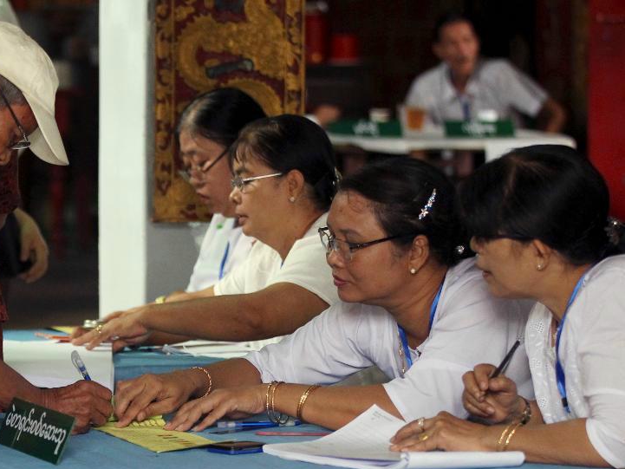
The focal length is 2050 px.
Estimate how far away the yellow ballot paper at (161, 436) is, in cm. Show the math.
Edges: (97, 428), (215, 442)
Physical size ≈ 24.3 cm
Size in the image = sqrt((215 - 97)^2 + (442 - 428)^2) = 119 px
Distance = focal length * physical size / size in the image = 2050 * 24.3 / 119 = 418.6 cm
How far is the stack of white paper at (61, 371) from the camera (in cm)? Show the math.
Edges: (4, 360), (114, 365)
Physical size ≈ 31.3 cm
Size in the image = sqrt((114 - 4)^2 + (365 - 360)^2) = 110 px
Distance = focal length * physical size / size in the image = 2050 * 31.3 / 110 = 583.3 cm
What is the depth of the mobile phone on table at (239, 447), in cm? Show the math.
Edges: (207, 449), (262, 446)
Physical size ≈ 10.8 cm
Size in the image = sqrt((262 - 207)^2 + (449 - 446)^2) = 55 px
Distance = focal length * physical size / size in the image = 2050 * 10.8 / 55 = 402.5 cm
